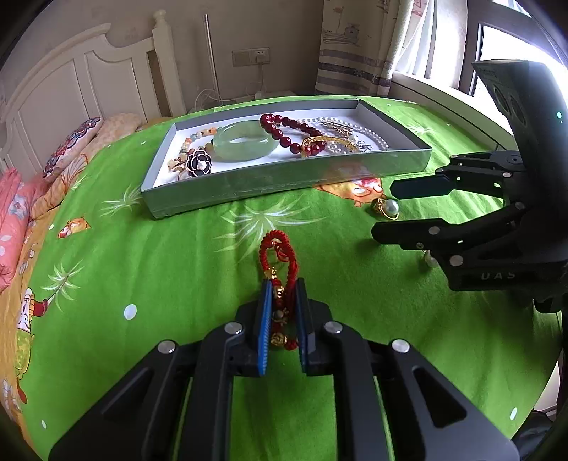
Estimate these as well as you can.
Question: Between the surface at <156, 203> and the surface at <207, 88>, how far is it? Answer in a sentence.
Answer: I'd say 96.1 cm.

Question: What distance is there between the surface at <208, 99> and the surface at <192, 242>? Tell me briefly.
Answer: roughly 94.8 cm

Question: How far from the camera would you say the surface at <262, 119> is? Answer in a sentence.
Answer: It's about 21.8 cm away.

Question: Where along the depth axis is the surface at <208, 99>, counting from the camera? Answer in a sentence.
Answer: It's about 82.0 cm away.

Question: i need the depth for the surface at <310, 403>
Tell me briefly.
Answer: About 8.7 cm from the camera.

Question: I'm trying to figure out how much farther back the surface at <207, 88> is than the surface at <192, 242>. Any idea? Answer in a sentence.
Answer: My estimate is 65.9 cm.

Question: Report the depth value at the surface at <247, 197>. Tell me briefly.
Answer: Approximately 18.2 cm.

